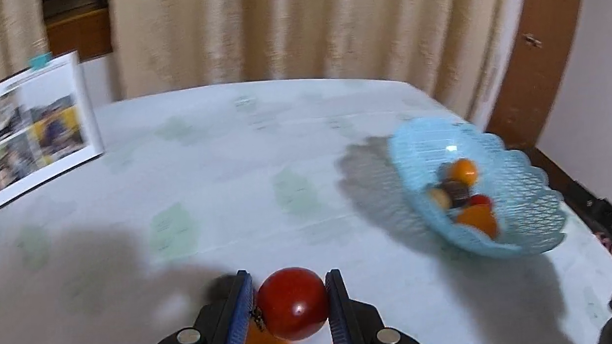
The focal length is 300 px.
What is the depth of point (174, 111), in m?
0.408
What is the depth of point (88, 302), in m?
0.188
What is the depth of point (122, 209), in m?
0.265
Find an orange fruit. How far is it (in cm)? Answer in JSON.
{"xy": [479, 217], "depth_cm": 24.0}
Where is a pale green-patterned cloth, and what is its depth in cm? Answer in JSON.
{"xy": [254, 177], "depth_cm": 31.2}
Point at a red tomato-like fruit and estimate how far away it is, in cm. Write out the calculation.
Pixel: (292, 299)
Edges: (262, 317), (325, 289)
Apparent size = sqrt((325 - 262)^2 + (317 - 289)^2) = 69 px
Physical size: about 2.6 cm
Distance from the camera = focal length * physical size / apparent size = 300 * 2.6 / 69 = 11.3 cm
